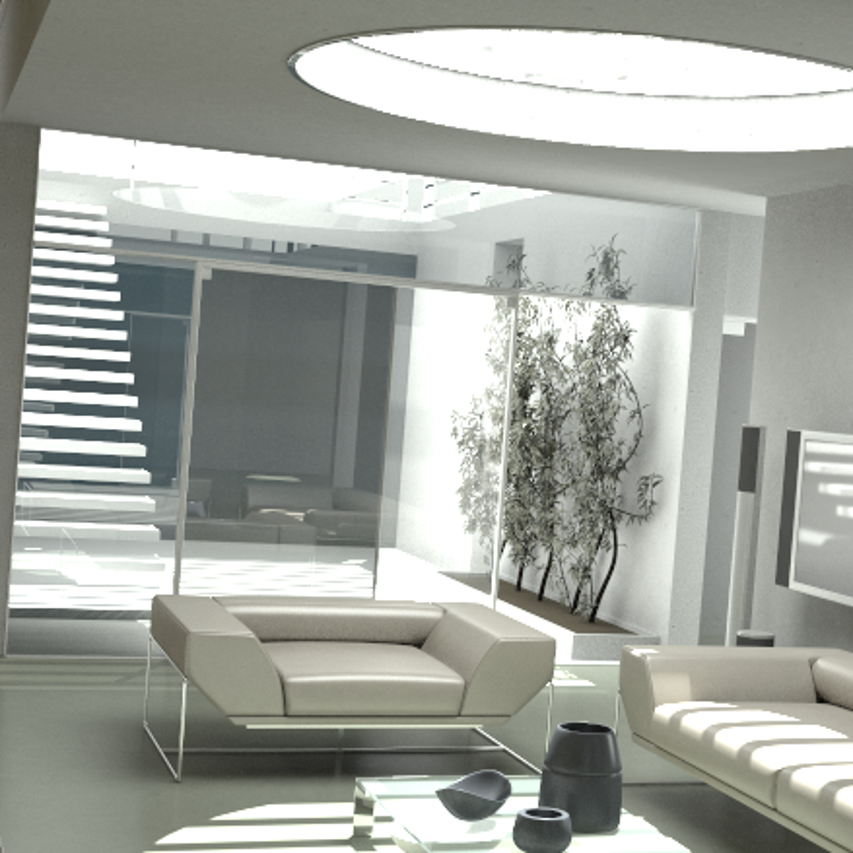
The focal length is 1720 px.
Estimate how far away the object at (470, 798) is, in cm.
545.2
